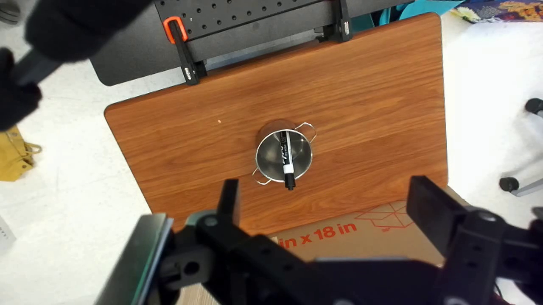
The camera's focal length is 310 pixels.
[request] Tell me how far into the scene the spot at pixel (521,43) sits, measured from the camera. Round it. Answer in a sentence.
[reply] The spot at pixel (521,43) has a depth from the camera of 1.24 meters.
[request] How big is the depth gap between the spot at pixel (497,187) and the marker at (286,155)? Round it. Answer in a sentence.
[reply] The spot at pixel (497,187) sits deeper in the scene than the marker at (286,155), by 0.95 meters.
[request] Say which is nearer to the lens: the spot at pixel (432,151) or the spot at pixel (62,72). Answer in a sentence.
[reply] Of the spot at pixel (62,72) and the spot at pixel (432,151), the one nearer the lens is the spot at pixel (432,151).
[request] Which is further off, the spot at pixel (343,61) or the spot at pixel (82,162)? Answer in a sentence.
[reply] Looking at the spot at pixel (343,61) and the spot at pixel (82,162), the one further back is the spot at pixel (82,162).
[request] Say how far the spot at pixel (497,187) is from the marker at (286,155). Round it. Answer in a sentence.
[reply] The segment joining the spot at pixel (497,187) and the marker at (286,155) has a length of 1.43 meters.
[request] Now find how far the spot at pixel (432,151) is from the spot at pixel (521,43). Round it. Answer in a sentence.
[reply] The real-world distance between the spot at pixel (521,43) and the spot at pixel (432,151) is approximately 1.01 meters.
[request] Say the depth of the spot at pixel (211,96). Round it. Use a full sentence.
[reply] The distance from the camera to the spot at pixel (211,96) comes out to 0.55 meters.
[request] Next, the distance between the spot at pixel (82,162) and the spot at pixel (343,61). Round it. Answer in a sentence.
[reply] In the real scene, the spot at pixel (82,162) and the spot at pixel (343,61) are separated by 1.30 meters, point to point.
